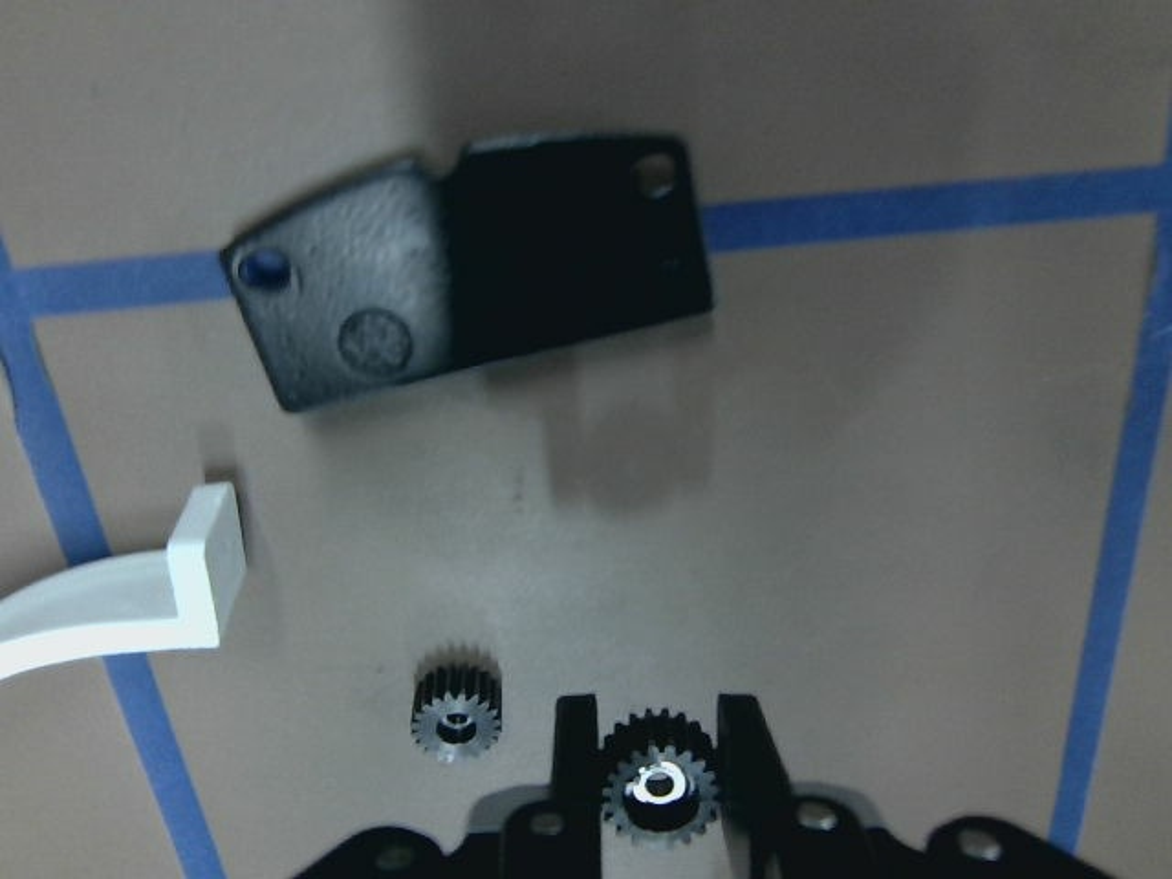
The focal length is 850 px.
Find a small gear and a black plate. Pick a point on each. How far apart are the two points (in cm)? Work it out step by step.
Small gear: pixel (658, 793), depth ~ 15.6 cm
Black plate: pixel (475, 268), depth ~ 15.7 cm
Difference in the image plane ~ 10.3 cm
Depth difference = 15.7 - 15.6 = 0.1 cm
Straight-line distance = sqrt(difference in the image plane**2 + depth difference**2) = sqrt(10.3**2 + 0.1**2) = 10.3 cm
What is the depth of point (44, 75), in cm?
14.4
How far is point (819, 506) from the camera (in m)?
0.192
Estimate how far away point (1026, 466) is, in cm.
19.2
